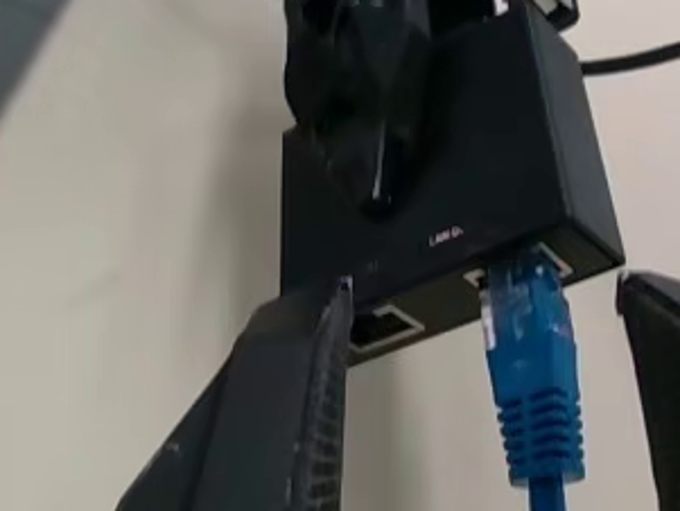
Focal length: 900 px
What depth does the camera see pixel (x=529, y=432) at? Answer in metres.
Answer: Around 0.119 metres
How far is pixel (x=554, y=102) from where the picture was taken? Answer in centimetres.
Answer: Around 14.4 centimetres
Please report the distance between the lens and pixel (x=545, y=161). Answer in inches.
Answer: Around 5.4 inches
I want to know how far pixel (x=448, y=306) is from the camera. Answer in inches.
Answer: Around 5.9 inches
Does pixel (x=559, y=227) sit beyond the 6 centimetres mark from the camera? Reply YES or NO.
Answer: YES
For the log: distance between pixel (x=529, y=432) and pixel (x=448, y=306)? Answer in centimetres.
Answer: Around 3.5 centimetres
